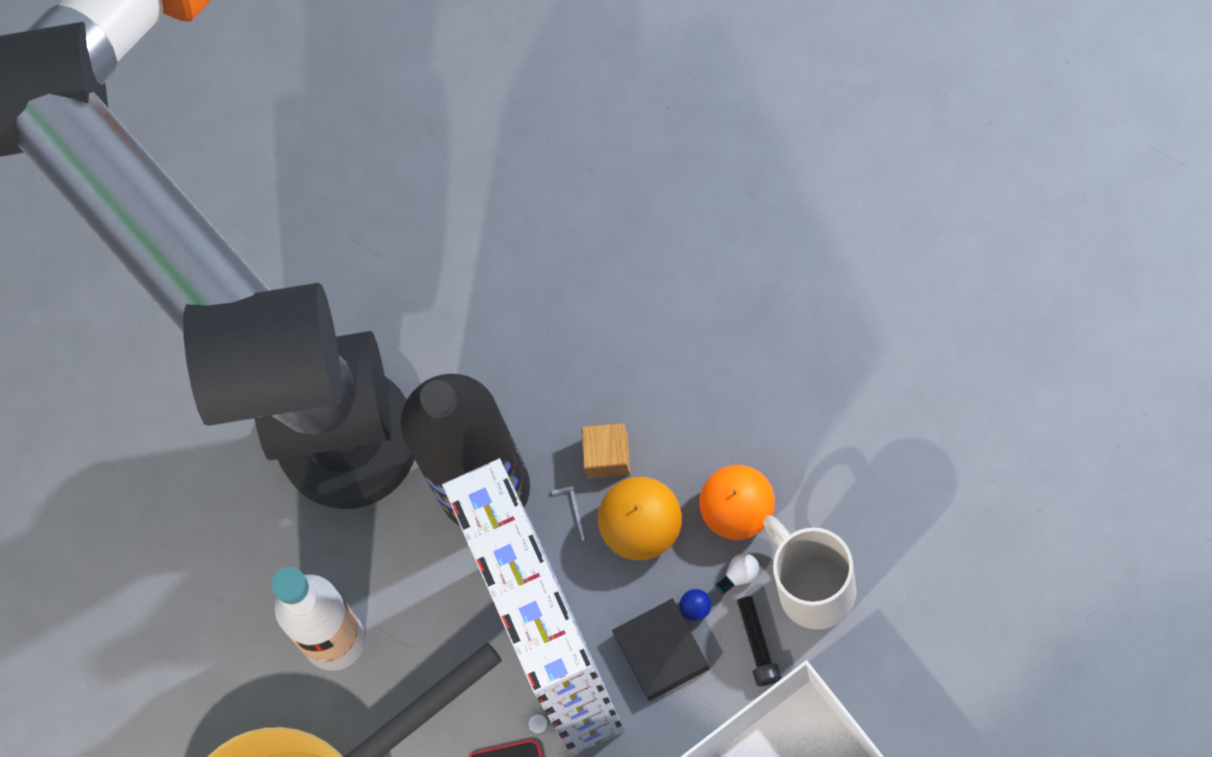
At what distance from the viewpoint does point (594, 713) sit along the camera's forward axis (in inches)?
125.21

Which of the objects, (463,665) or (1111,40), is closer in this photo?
(463,665)

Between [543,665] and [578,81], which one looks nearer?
[543,665]

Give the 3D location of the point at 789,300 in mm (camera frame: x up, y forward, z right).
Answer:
(75, 3401, 175)

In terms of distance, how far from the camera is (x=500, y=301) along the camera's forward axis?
3.429 metres

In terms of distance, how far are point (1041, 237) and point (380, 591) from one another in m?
0.712

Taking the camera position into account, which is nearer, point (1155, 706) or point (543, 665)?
point (543, 665)

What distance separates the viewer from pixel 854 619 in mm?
3307

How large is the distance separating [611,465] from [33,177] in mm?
660

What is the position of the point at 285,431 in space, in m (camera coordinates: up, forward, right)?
(-0.048, 3.213, -0.289)

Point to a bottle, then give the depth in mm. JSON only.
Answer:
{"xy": [317, 619], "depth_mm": 3191}

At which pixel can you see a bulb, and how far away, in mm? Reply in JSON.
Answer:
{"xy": [739, 572], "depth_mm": 3304}

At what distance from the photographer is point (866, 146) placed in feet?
11.277

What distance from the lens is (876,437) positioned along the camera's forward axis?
3354mm

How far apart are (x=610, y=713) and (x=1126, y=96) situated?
0.789 metres

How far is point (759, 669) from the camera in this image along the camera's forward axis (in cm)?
327.8

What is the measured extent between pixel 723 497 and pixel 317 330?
1.778ft

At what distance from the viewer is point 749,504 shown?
10.775 feet

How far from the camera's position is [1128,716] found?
3.256m
